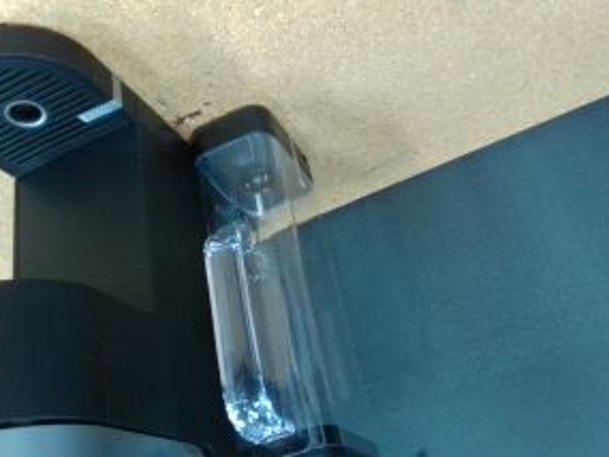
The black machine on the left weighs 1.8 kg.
<question>whats closer to the camera the spot at pixel (364,368) or the spot at pixel (590,455)</question>
<answer>the spot at pixel (590,455)</answer>
<question>How do the spot at pixel (56,265) and the spot at pixel (366,398) compare, which is closer to the camera?</question>
<answer>the spot at pixel (56,265)</answer>
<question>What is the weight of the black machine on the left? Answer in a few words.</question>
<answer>1.8 kg</answer>
<question>What's the range from the camera to the machine @ (63,238)? (Unit: cm)</question>
<answer>~48.3 cm</answer>
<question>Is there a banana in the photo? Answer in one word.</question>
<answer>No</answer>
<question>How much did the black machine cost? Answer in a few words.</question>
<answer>Can't tell from the photo</answer>
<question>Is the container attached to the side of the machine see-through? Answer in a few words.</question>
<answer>Yes, it is transparent</answer>
<question>Where along the depth axis is the spot at pixel (522,45), counting from the camera? (Unit: cm)</question>
<answer>~56.0 cm</answer>
